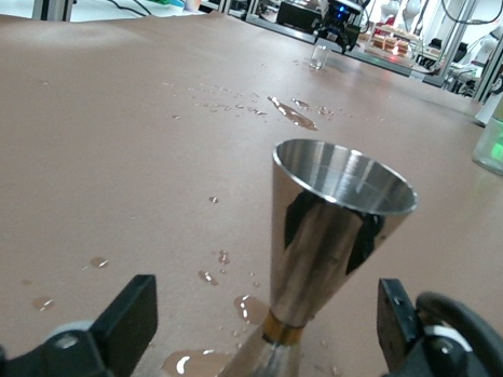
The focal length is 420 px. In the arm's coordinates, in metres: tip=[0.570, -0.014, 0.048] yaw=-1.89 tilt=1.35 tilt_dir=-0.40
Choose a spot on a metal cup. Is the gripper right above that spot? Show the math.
Metal cup: at (317, 258)
Spot straight below the gripper: (267, 302)
Gap right in the image ≈ 0.005 m
Gap up in the image ≈ -0.029 m, after correcting for the viewing angle (in raw pixels, the point is above the landing spot)
Image right, in the arm's axes = (cos(yaw), sin(yaw)) = (cos(-1.89), sin(-1.89)) = (-0.314, -0.949)
Image up, in the arm's axes = (-sin(yaw), cos(yaw)) = (0.949, -0.314)
Move = gap right × image right + gap up × image up = 0.005 × (-0.314, -0.949) + (-0.029) × (0.949, -0.314) = (-0.029, 0.004) m
Target = tip + move = (0.570, -0.014) + (-0.029, 0.004) = (0.541, -0.010) m
Distance to move = √((-0.029)² + 0.004²) = 0.029 m
Lined up (within 0.02 m)? 0.029 ≥ 0.02, so no
